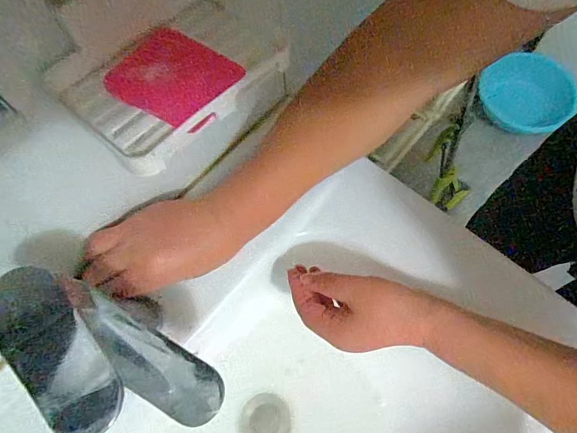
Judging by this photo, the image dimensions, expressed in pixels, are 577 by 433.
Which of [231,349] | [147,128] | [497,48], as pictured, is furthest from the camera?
[231,349]

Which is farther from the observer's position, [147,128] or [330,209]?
[330,209]

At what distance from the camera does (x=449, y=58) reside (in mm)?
269

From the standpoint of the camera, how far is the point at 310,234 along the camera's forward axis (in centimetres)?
43.9

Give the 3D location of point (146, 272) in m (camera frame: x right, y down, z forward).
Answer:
(-0.118, 0.047, 0.328)

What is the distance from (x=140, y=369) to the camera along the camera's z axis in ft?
0.860

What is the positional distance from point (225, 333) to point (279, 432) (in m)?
0.131

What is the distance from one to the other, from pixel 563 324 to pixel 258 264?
1.070ft

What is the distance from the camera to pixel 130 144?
21.8cm

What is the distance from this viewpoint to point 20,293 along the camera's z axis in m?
0.230

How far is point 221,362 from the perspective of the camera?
0.478 meters

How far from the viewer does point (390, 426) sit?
42.7cm

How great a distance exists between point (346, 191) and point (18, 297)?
1.028ft

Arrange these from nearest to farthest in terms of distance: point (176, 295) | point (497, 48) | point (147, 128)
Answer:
1. point (147, 128)
2. point (497, 48)
3. point (176, 295)

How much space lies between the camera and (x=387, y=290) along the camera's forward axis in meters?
0.324

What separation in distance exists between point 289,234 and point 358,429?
0.785 feet

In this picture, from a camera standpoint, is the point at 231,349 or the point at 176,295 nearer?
the point at 176,295

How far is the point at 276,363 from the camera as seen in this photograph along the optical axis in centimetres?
48.0

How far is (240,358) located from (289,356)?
0.061 meters

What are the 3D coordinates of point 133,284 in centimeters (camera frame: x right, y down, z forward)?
(-13.1, 5.8, 33.3)

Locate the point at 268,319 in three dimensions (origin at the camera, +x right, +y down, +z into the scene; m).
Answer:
(-0.024, 0.132, 0.488)

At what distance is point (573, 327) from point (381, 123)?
11.51 inches

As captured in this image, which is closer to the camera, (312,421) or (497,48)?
(497,48)
